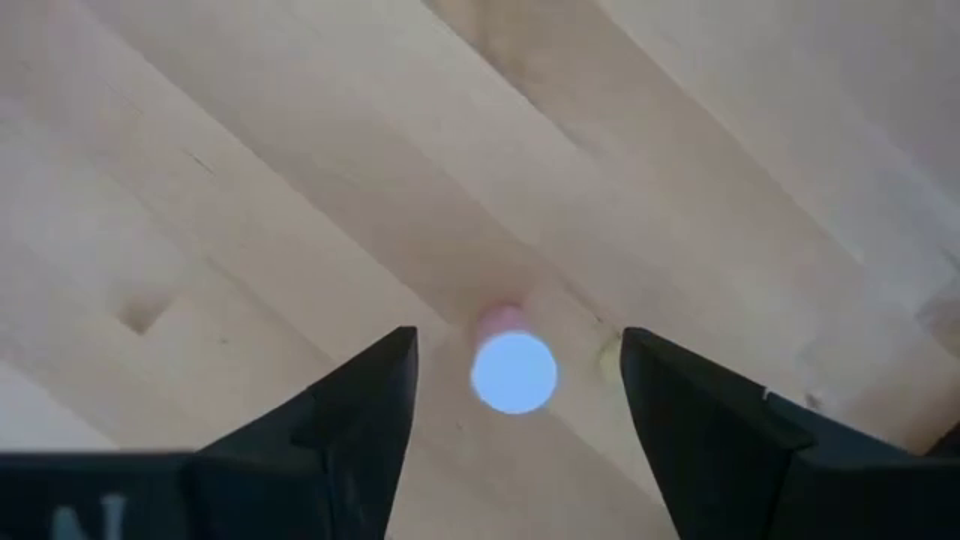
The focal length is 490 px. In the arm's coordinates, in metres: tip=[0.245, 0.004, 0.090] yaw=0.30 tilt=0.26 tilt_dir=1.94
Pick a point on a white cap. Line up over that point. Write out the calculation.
White cap: pixel (513, 372)
Spot straight below the gripper: (507, 286)
Gap right in the image ≈ -0.001 m
Gap up in the image ≈ -0.019 m
Image right, in the arm's axes = (cos(yaw), sin(yaw)) = (cos(0.30), sin(0.30)) = (0.955, 0.296)
Image up, in the arm's axes = (-sin(yaw), cos(yaw)) = (-0.296, 0.955)
Move = gap right × image right + gap up × image up = -0.001 × (0.955, 0.296) + (-0.019) × (-0.296, 0.955) = (0.005, -0.018) m
New position = tip + move = (0.245, 0.004) + (0.005, -0.018) = (0.250, -0.014) m
Distance to move = √(0.005² + (-0.018)²) = 0.019 m
Lined up already (within 0.02 m)? 0.019 < 0.02, so yes
